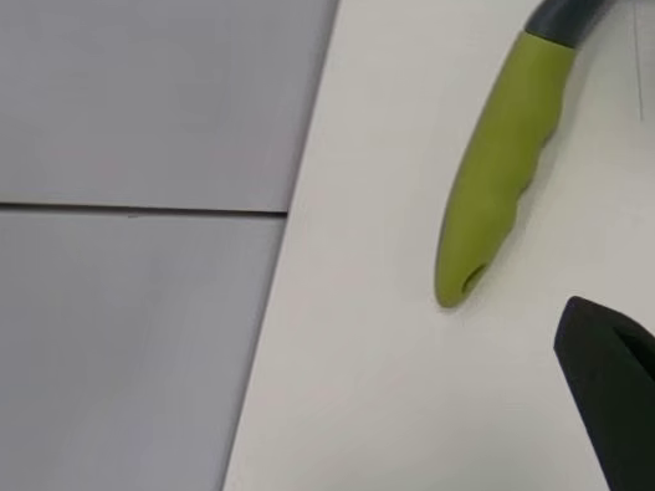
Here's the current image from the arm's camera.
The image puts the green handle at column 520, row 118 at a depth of 32.2 centimeters.
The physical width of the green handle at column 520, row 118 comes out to 2.9 centimeters.
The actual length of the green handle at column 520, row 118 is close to 11.5 centimeters.
